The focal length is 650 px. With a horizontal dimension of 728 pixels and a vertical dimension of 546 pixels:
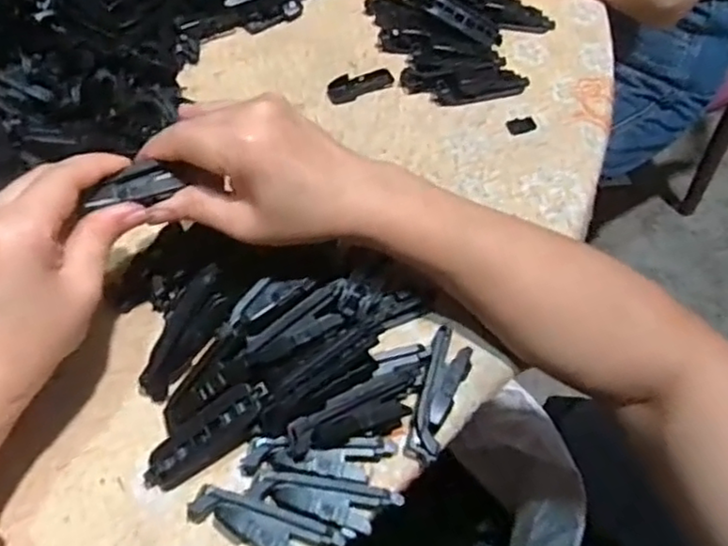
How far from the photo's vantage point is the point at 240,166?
308 millimetres

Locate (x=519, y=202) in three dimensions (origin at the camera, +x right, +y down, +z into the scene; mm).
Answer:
(106, -49, 437)

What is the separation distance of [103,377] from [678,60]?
2.355ft

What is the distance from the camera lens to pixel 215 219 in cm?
33.0

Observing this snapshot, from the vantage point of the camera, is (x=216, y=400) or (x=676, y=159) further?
(x=676, y=159)

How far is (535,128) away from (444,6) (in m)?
0.118

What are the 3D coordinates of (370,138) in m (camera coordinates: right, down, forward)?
(0.005, -0.098, 0.458)

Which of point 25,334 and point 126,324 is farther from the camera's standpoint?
point 126,324

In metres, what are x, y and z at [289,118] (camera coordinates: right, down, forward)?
(-0.037, -0.078, 0.320)

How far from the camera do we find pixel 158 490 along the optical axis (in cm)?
35.6

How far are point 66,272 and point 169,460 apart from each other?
11.1 cm

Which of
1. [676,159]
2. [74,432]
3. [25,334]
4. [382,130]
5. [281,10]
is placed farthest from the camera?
[676,159]

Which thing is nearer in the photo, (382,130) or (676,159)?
(382,130)

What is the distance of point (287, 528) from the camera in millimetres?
337

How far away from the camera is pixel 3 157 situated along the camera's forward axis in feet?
1.374

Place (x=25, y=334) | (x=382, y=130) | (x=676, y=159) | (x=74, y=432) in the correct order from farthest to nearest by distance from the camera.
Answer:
(x=676, y=159), (x=382, y=130), (x=74, y=432), (x=25, y=334)

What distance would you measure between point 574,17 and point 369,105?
193mm

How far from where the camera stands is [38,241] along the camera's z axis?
0.916 feet

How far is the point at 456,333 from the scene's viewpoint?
1.293 ft

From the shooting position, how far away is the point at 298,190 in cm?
31.4

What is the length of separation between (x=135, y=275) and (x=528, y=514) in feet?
1.452

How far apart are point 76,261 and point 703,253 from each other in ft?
4.122

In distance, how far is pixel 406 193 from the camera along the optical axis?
0.348 metres
